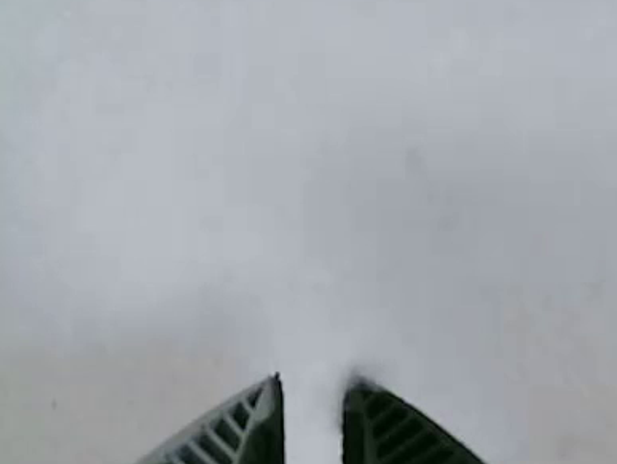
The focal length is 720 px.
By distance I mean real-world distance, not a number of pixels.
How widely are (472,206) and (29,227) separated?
107 millimetres

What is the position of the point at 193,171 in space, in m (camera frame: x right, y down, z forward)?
(-0.028, -0.015, 0.179)

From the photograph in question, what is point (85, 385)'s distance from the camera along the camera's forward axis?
6.36 inches

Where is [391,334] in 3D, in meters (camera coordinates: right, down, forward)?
(0.019, 0.024, 0.169)

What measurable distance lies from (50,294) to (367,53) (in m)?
0.10

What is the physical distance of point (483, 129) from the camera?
0.19 meters

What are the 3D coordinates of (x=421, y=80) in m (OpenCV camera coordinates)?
(0.029, -0.039, 0.190)

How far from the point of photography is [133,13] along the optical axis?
0.631ft

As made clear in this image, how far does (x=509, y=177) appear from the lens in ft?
0.60

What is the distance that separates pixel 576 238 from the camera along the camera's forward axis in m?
0.18

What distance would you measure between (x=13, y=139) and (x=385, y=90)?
0.09 meters

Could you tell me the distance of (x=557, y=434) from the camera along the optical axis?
0.536ft

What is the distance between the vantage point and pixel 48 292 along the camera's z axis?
0.17m

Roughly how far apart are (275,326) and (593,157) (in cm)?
9.2

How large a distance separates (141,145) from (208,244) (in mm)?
31

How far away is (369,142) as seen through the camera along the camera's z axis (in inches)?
7.22

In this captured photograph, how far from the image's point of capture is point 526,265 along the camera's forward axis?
17.6cm

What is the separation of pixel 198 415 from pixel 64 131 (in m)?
0.08
